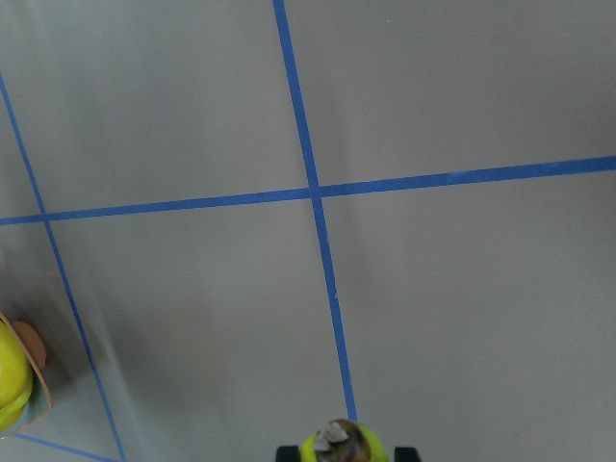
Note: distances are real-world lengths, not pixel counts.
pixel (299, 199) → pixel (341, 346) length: 153 millimeters.
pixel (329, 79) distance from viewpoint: 370 millimeters.
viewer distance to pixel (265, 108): 403 millimeters.
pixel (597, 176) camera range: 310 millimeters.
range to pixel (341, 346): 444 millimeters.
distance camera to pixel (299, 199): 416 millimeters.
